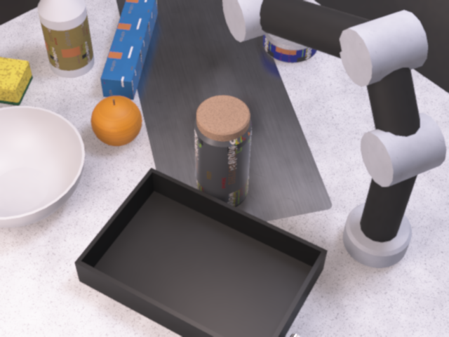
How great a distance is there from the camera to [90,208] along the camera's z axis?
98.9 centimetres

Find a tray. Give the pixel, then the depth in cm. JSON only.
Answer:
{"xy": [200, 263], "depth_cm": 93.7}

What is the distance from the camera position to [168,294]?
2.985 ft

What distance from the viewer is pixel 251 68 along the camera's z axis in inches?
45.41

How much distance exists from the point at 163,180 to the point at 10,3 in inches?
67.41

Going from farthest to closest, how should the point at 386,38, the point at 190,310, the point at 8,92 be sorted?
the point at 8,92, the point at 190,310, the point at 386,38

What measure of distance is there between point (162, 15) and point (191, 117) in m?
0.224

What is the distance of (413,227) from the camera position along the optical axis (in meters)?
0.978

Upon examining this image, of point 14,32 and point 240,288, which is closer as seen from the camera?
point 240,288

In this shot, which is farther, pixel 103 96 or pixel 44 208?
pixel 103 96

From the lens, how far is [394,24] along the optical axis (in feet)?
2.520

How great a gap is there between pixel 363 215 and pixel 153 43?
1.502ft

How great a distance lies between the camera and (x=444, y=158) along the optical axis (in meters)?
0.813

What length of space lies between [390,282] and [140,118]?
389 mm

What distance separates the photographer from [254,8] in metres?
0.870

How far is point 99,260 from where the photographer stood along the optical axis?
93.7 centimetres

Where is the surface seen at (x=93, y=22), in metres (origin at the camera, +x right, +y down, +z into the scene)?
(-0.207, -0.230, 1.213)

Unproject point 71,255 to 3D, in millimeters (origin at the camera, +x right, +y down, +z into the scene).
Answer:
(-189, 107, 945)
